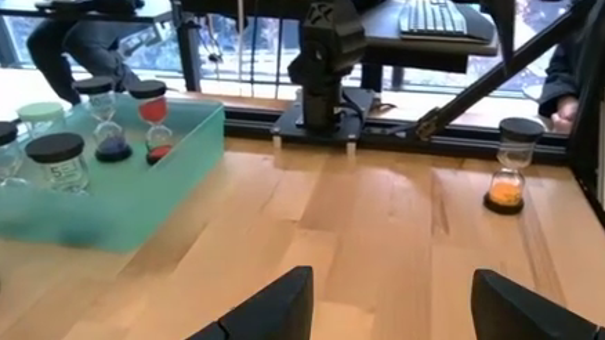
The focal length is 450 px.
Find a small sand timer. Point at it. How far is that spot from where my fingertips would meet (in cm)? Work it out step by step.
Where the fingertips would meet: at (390, 287), depth ≈ 11.0 cm
Small sand timer: at (521, 130), depth ≈ 46.4 cm
Ahead = object depth - fingertip depth = 46.4 - 11.0 = 35.4 cm
Right of the fingertips ≈ 16.9 cm
Down from the fingertips ≈ -10.1 cm
Straight-line distance = sqrt(ahead^2 + right^2 + down^2) = sqrt(35.4^2 + 16.9^2 + (-10.1)^2) = 40.5 cm
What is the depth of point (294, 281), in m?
0.096
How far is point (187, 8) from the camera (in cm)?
106.6
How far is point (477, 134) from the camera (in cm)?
64.9
